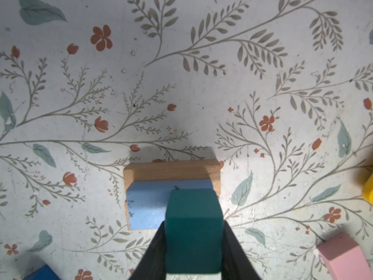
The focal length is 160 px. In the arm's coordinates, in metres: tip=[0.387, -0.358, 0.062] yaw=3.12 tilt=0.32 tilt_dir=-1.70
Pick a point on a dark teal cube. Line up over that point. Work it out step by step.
Dark teal cube: pixel (193, 230)
Going straight down, the gripper lands at: (192, 231)
Gap right in the image ≈ 0.000 m
Gap up in the image ≈ 0.012 m
Image right, in the arm's axes = (cos(yaw), sin(yaw)) = (cos(3.12), sin(3.12)) = (-1.000, 0.022)
Image up, in the arm's axes = (-sin(yaw), cos(yaw)) = (-0.022, -1.000)
Move = gap right × image right + gap up × image up = 0.000 × (-1.000, 0.022) + 0.012 × (-0.022, -1.000) = (0.000, -0.012) m
Goal = tip + move = (0.387, -0.358) + (0.000, -0.012) = (0.387, -0.370) m
Distance to move = √(0.000² + (-0.012)²) = 0.012 m
Lined up before moving (within 0.02 m)? 0.012 < 0.02, so yes
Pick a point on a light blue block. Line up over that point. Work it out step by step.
Light blue block: pixel (146, 206)
Going straight down, the gripper lands at: (192, 231)
Gap right in the image ≈ -0.031 m
Gap up in the image ≈ 0.006 m
Image right, in the arm's axes = (cos(yaw), sin(yaw)) = (cos(3.12), sin(3.12)) = (-1.000, 0.022)
Image up, in the arm's axes = (-sin(yaw), cos(yaw)) = (-0.022, -1.000)
Move = gap right × image right + gap up × image up = -0.031 × (-1.000, 0.022) + 0.006 × (-0.022, -1.000) = (0.031, -0.007) m
Goal = tip + move = (0.387, -0.358) + (0.031, -0.007) = (0.418, -0.365) m
Distance to move = √(0.031² + (-0.007)²) = 0.032 m
Lined up before moving (within 0.02 m)? 0.032 ≥ 0.02, so no
